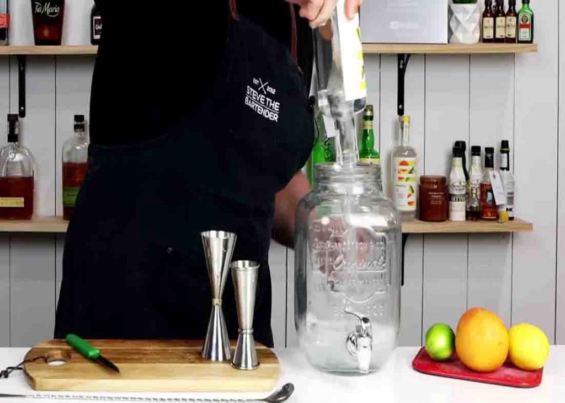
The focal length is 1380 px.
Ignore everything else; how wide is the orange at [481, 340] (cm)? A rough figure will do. I'd put it at 7 cm.
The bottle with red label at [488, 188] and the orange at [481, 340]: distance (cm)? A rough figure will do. Straight line: 136 cm.
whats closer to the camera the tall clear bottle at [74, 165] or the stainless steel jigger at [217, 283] It's the stainless steel jigger.
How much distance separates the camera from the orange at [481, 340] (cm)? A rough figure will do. Depth: 193 cm.
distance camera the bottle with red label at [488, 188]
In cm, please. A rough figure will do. That's 326 cm.
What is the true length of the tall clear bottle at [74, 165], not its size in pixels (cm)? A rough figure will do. It comes to about 25 cm.
